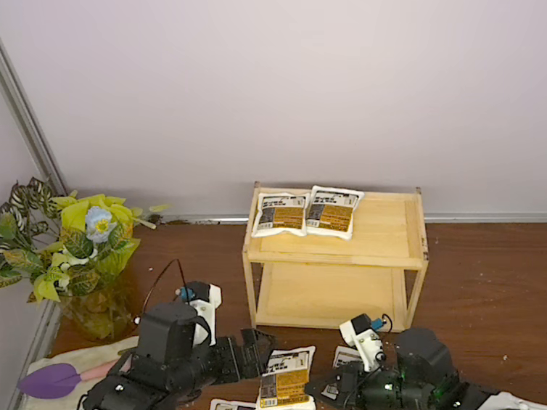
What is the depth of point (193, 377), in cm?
67.0
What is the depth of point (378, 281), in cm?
109.9
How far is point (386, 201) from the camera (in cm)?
98.0
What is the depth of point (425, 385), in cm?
68.3
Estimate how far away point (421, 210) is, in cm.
94.1
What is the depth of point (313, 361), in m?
0.85
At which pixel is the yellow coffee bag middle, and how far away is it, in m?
(331, 210), 0.930 m
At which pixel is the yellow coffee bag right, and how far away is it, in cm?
(278, 212), 93.6 cm
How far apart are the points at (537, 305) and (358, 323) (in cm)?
48.9
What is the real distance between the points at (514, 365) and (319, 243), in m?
0.45
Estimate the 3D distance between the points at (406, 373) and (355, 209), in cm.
34.8
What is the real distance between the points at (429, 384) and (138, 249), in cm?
57.0
